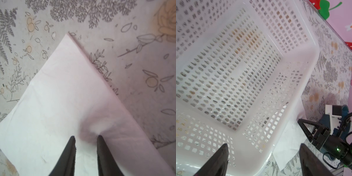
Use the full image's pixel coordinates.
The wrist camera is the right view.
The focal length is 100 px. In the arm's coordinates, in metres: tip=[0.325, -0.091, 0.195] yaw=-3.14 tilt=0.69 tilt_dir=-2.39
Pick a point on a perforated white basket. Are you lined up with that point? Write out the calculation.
Perforated white basket: at (303, 76)
Going straight down, the gripper lands at: (225, 113)
Error right in the image ≈ 0.171 m
Error up in the image ≈ 0.087 m
Image right, in the arm's axes = (cos(yaw), sin(yaw)) = (cos(-3.14), sin(-3.14)) = (-1.000, -0.002)
Image up, in the arm's axes = (-sin(yaw), cos(yaw)) = (0.002, -1.000)
Move = error right · image right + error up · image up = 0.171 · (-1.000, -0.002) + 0.087 · (0.002, -1.000) = (-0.171, -0.087) m
New position = tip + move = (0.325, -0.091) + (-0.171, -0.087) = (0.154, -0.178) m
Length of the move = √((-0.171)² + (-0.087)²) = 0.192 m
Lined up (within 0.02 m)? 0.192 ≥ 0.02, so no
